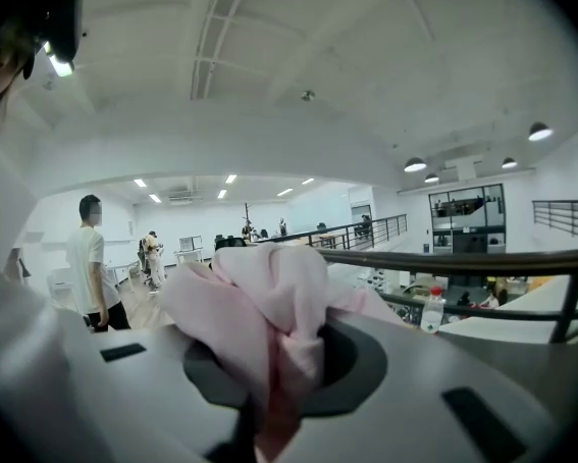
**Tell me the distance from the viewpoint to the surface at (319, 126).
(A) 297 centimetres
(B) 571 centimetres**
A

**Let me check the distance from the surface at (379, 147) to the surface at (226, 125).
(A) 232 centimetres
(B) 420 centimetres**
B

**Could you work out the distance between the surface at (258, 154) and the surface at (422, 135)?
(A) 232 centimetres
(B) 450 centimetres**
B

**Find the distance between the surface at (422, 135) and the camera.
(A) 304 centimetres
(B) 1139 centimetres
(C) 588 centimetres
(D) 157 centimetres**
A

